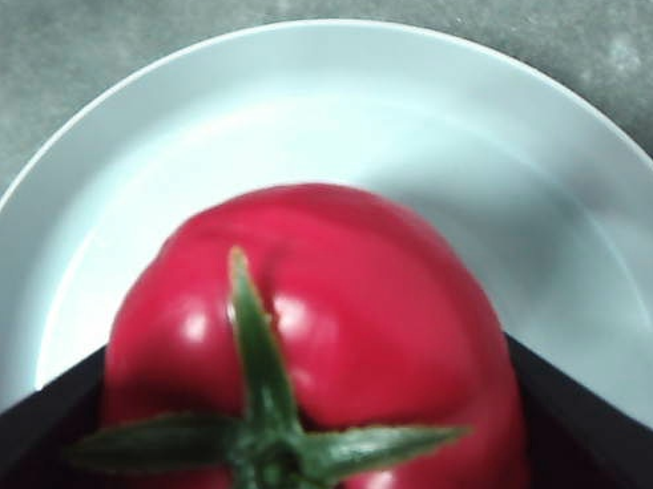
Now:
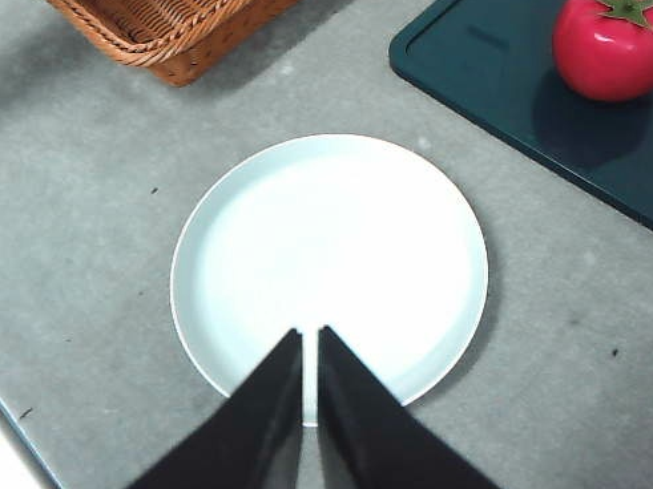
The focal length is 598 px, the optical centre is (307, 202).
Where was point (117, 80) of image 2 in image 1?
out of view
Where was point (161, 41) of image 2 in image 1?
out of view
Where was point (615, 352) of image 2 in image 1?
out of view
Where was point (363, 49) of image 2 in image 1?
out of view
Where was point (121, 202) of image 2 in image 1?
out of view
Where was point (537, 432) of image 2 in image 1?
out of view
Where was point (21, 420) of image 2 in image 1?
out of view
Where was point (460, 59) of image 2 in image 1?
out of view
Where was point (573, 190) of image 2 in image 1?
out of view
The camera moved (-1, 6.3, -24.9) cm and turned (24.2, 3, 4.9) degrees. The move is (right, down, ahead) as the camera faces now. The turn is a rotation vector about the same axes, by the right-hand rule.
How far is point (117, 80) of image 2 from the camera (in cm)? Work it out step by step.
Same point in image 1: out of view, so can't triangulate
Depth ≈ 48.2 cm
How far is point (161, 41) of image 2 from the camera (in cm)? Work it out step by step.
Same point in image 1: out of view, so can't triangulate
Depth ≈ 40.2 cm
